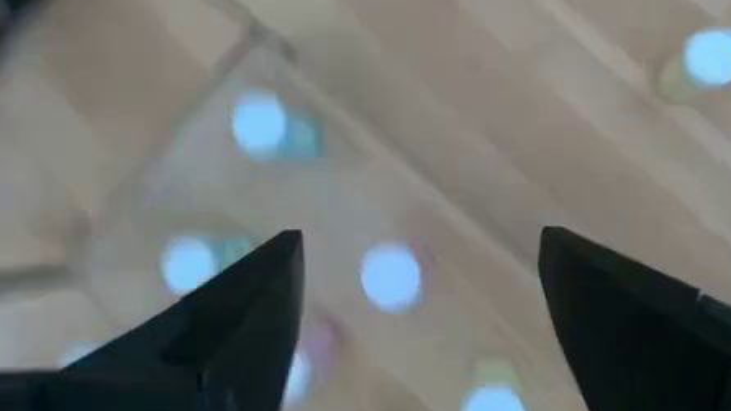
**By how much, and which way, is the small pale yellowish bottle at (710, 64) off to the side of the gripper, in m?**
Roughly 0.146 m to the right.

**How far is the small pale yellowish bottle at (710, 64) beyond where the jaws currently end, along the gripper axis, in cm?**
The small pale yellowish bottle at (710, 64) is 15.7 cm ahead.

